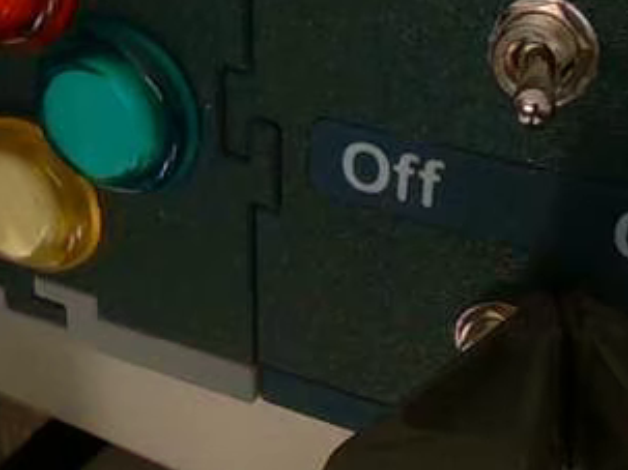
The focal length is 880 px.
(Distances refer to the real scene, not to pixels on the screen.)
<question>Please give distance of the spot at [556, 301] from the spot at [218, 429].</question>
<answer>approximately 221 millimetres</answer>
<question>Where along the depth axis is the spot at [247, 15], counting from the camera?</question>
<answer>approximately 146 millimetres</answer>
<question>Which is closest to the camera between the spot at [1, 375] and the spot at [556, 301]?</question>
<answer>the spot at [556, 301]</answer>
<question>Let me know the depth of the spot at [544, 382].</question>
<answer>approximately 105 millimetres</answer>
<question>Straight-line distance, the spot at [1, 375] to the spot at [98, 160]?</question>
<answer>approximately 243 millimetres</answer>
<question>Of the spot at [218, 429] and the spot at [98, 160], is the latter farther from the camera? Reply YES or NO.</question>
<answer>NO</answer>
